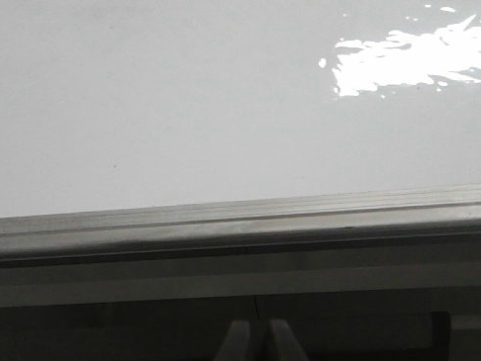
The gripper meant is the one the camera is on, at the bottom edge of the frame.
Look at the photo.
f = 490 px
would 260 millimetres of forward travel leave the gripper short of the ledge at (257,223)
No
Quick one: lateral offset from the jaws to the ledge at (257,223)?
Right: 2 millimetres
